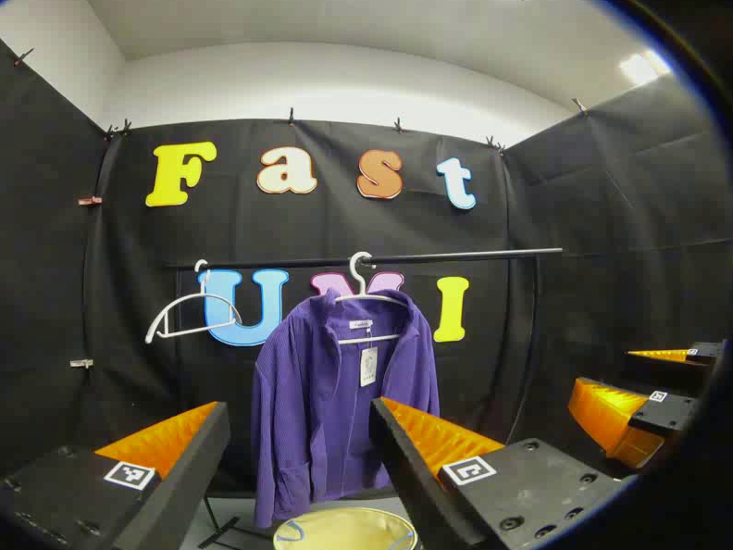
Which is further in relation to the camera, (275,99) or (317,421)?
(275,99)

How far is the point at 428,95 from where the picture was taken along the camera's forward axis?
157.9cm

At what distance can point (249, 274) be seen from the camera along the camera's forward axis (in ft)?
3.30

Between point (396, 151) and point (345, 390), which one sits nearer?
point (345, 390)

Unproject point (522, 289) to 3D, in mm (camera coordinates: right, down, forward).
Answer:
(726, 79, 1228)

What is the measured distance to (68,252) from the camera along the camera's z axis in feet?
2.24

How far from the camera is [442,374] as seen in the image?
1166 mm

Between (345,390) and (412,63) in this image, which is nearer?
(345,390)

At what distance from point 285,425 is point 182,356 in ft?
2.25

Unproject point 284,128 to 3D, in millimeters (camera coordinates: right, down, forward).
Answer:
(-324, -733, 1114)

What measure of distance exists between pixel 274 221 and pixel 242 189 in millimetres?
203

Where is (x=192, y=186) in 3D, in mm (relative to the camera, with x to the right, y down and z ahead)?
(-671, -404, 975)

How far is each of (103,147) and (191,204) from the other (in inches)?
24.12

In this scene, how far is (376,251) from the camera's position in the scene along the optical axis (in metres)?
1.11

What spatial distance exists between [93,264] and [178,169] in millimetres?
580

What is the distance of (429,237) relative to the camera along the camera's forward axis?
116.9 centimetres

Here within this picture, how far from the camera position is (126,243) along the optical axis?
86.7cm

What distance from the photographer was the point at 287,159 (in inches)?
43.06

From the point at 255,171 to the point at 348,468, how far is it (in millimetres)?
1179

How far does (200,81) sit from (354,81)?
95.9 centimetres

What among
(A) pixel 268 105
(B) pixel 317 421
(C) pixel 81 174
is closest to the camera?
(B) pixel 317 421

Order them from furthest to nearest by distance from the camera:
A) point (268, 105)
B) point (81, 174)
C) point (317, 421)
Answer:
point (268, 105) > point (81, 174) > point (317, 421)

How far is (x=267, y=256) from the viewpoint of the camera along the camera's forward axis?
104.8cm
